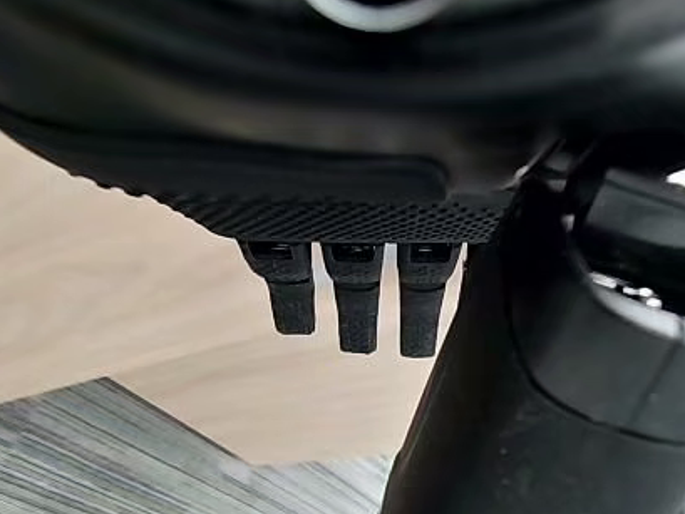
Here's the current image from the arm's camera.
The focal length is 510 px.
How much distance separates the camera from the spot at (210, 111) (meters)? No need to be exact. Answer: About 0.06 m.
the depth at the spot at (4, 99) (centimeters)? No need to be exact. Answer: About 7 cm.
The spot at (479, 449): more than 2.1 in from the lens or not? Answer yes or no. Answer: Yes.
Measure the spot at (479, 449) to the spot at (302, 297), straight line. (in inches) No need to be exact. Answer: About 4 in.
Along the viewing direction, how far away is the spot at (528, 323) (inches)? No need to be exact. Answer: About 2 in.
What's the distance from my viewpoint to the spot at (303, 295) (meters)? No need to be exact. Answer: About 0.16 m.
